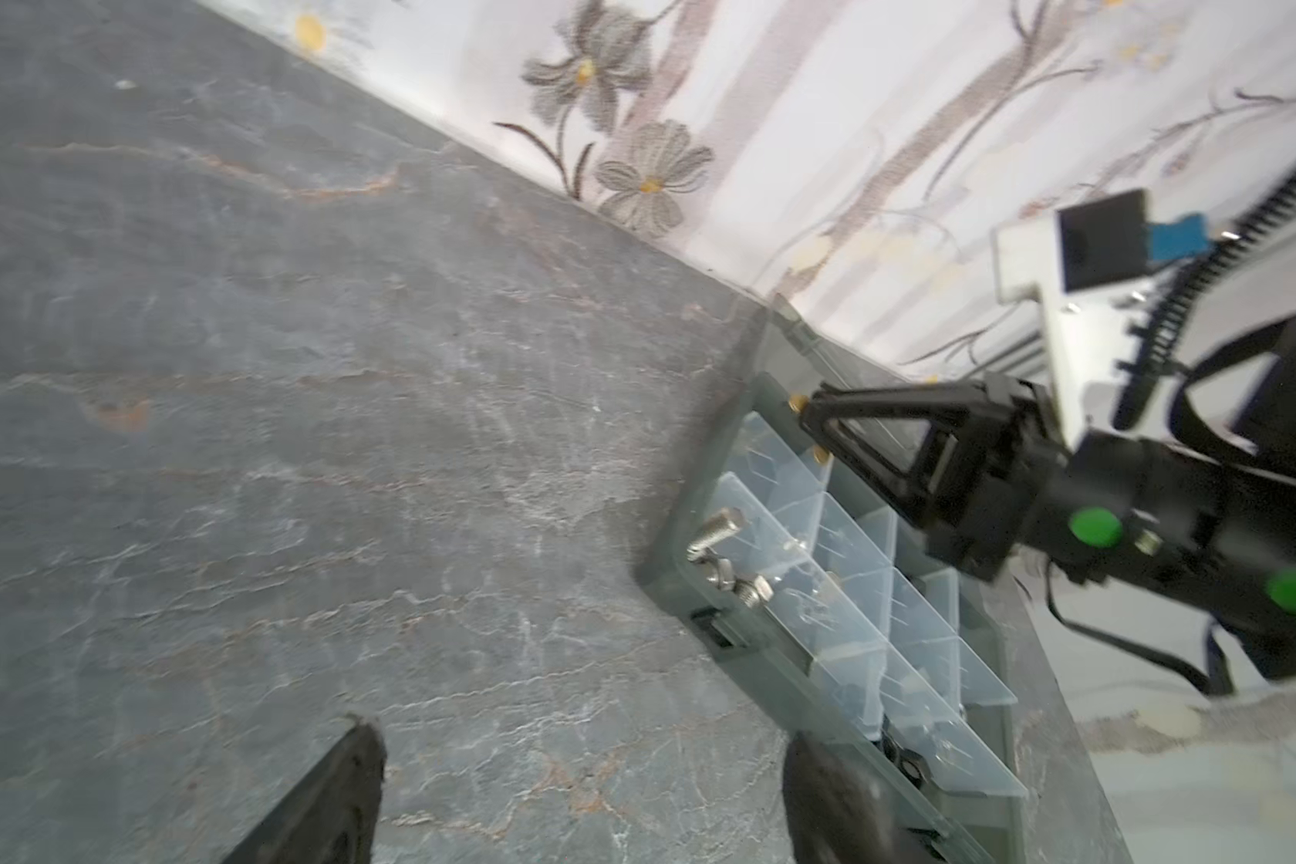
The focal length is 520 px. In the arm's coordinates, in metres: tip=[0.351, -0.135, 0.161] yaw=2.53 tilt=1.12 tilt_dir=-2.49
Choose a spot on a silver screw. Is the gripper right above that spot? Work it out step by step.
Silver screw: at (723, 525)
Going straight down, the gripper lands at: (377, 778)
Error right in the picture ≈ 0.156 m
Error up in the picture ≈ 0.118 m
Picture right, in the arm's axes = (cos(yaw), sin(yaw)) = (cos(2.53), sin(2.53)) = (-0.819, 0.574)
Picture up, in the arm's axes = (-sin(yaw), cos(yaw)) = (-0.574, -0.819)
Move = error right × picture right + error up × picture up = 0.156 × (-0.819, 0.574) + 0.118 × (-0.574, -0.819) = (-0.195, -0.007) m
Target = tip + move = (0.351, -0.135) + (-0.195, -0.007) = (0.156, -0.142) m
Length of the move = √((-0.195)² + (-0.007)²) = 0.195 m
Lined up (within 0.02 m)? 0.195 ≥ 0.02, so no
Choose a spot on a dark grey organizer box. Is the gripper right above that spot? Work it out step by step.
Dark grey organizer box: at (785, 692)
Going straight down, the gripper lands at: (377, 778)
Error right in the picture ≈ 0.206 m
Error up in the picture ≈ 0.042 m
Picture right, in the arm's axes = (cos(yaw), sin(yaw)) = (cos(2.53), sin(2.53)) = (-0.819, 0.574)
Picture up, in the arm's axes = (-sin(yaw), cos(yaw)) = (-0.574, -0.819)
Move = error right × picture right + error up × picture up = 0.206 × (-0.819, 0.574) + 0.042 × (-0.574, -0.819) = (-0.193, 0.084) m
Target = tip + move = (0.351, -0.135) + (-0.193, 0.084) = (0.158, -0.051) m
Length of the move = √((-0.193)² + 0.084²) = 0.210 m
Lined up (within 0.02 m)? 0.210 ≥ 0.02, so no
